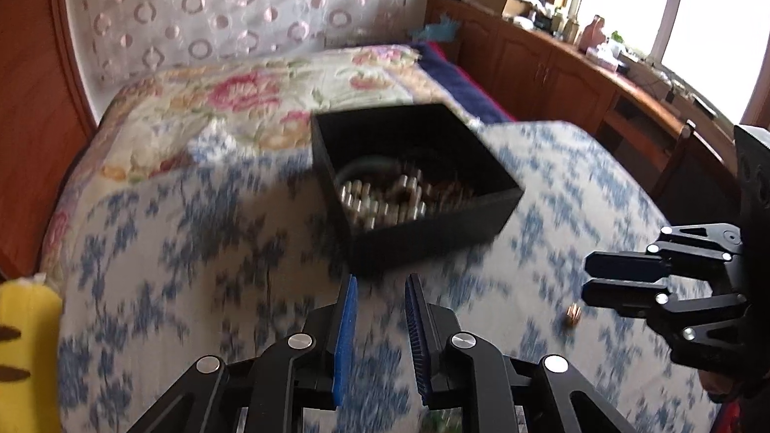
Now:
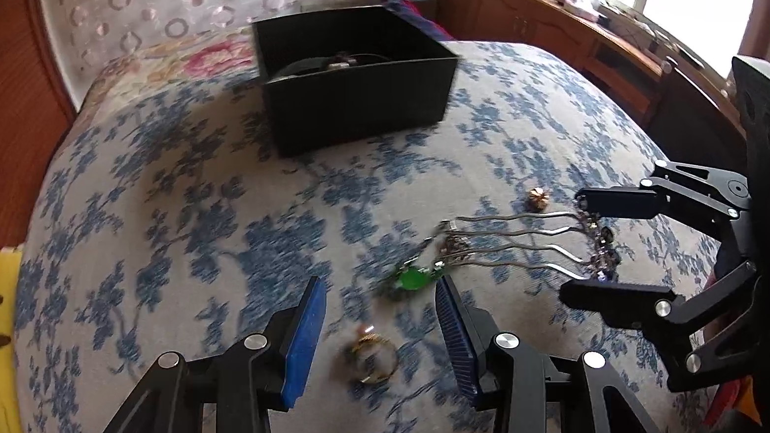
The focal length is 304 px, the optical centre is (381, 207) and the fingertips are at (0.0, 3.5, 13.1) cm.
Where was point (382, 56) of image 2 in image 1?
[439, 157]
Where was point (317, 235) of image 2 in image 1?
[395, 362]
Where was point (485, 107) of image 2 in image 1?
[532, 216]
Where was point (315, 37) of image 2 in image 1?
[373, 132]
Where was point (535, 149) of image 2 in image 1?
[573, 261]
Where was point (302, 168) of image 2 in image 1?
[374, 290]
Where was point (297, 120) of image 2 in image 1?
[378, 254]
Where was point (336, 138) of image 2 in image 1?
[406, 259]
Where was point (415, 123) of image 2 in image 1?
[474, 240]
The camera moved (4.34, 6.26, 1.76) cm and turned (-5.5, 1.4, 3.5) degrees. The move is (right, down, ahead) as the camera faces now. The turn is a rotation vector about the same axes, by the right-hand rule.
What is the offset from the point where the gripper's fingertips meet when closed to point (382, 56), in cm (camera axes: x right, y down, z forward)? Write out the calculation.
In image 1: (439, 157)
Lens distortion: too large to triangulate
Depth ≈ 26.2 cm
Right of the camera ≈ 0.1 cm
Down from the camera ≈ -14.3 cm
From the fingertips = (right, down, depth) - fingertips = (0.1, -14.3, 26.2) - (0.0, 3.5, 13.1) = (0.1, -17.8, 13.1) cm
Is that point where the fingertips would close? no
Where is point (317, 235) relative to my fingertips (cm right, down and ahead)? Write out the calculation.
In image 1: (395, 362)
Lens distortion: too large to triangulate
Depth ≈ 15.7 cm
Right of the camera = (x - centre x) · depth / focal length = (317 - 381) · 15.7 / 304 = -3.3 cm
Down from the camera = (y - centre y) · depth / focal length = (235 - 207) · 15.7 / 304 = 1.4 cm
From the fingertips = (right, down, depth) - fingertips = (-3.3, 1.4, 15.7) - (0.0, 3.5, 13.1) = (-3.3, -2.1, 2.6) cm
Is that point where the fingertips would close? no
